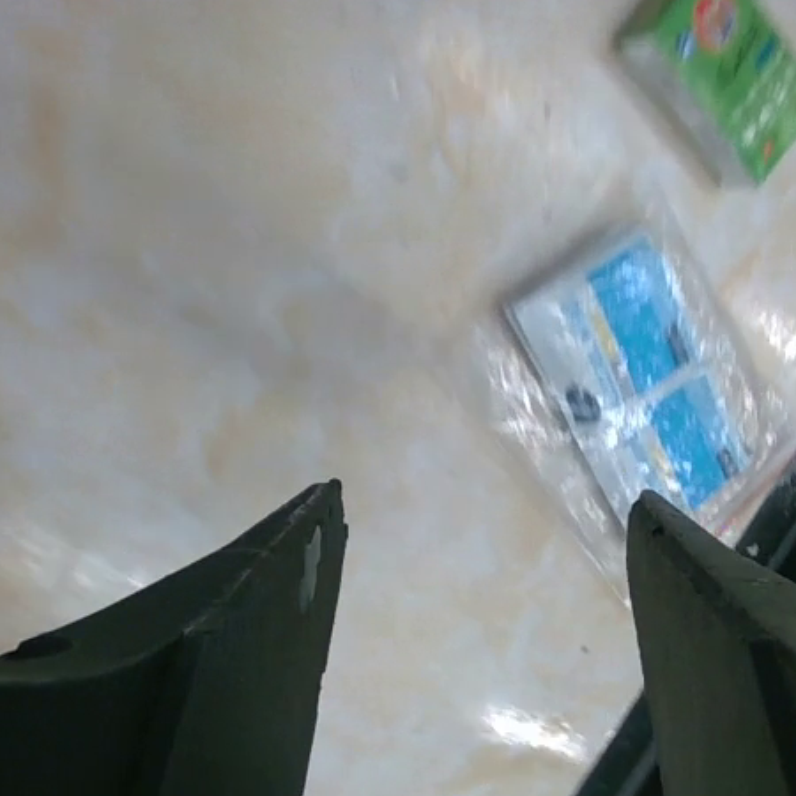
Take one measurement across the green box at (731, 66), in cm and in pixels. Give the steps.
True size ≈ 3.7 cm
Endpoints: (670, 117), (775, 31)
Size in the image = sqrt((775 - 670)^2 + (117 - 31)^2) = 136 px
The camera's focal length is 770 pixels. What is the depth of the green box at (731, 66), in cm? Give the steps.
Distance from the camera = focal length * true size / size in the image = 770 * 3.7 / 136 = 20.9 cm
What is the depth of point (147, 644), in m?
0.075
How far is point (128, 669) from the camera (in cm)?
6.4
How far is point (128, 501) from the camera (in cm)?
20.0
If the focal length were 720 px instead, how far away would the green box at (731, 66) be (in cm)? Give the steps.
Distance from the camera = focal length * true size / size in the image = 720 * 3.7 / 136 = 19.6 cm
